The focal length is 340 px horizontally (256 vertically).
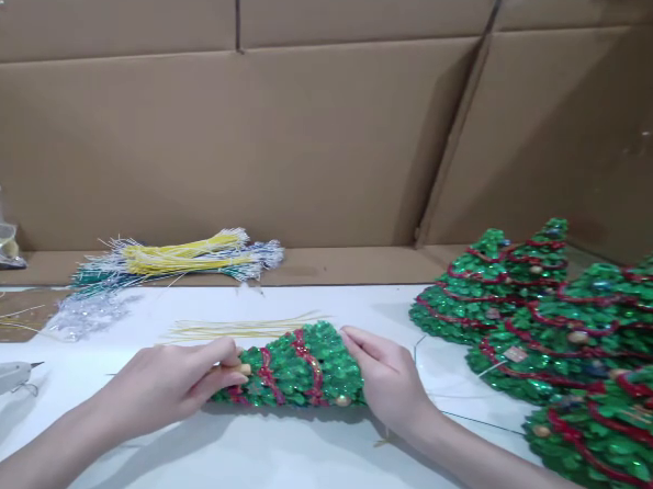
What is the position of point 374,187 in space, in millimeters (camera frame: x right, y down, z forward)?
(78, -137, 694)

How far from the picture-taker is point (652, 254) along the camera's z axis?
419mm

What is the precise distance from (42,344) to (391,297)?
19.51 inches

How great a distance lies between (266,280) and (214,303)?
0.374 feet

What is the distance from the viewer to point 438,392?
384 millimetres

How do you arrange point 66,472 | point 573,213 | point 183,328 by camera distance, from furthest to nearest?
point 573,213
point 183,328
point 66,472

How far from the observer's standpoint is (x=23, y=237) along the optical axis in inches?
21.84

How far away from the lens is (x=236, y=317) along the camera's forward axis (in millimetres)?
458

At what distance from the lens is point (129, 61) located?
0.468 m

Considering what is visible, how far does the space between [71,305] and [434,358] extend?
1.568 ft

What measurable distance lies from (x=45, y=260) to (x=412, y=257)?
0.710 m

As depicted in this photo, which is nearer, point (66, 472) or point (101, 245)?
point (66, 472)

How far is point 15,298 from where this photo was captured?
0.409 meters

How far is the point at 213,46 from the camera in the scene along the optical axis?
496 mm

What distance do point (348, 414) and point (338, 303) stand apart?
220mm

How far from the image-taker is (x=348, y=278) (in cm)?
61.1

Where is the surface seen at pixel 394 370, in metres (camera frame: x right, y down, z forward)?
(0.048, 0.127, 0.286)

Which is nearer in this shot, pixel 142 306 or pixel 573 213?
pixel 142 306

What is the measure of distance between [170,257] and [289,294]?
20.7cm

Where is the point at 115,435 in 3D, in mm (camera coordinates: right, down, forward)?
(-135, 170, 192)

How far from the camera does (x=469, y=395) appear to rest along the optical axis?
387 millimetres

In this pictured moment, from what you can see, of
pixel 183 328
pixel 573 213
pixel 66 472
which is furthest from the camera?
pixel 573 213
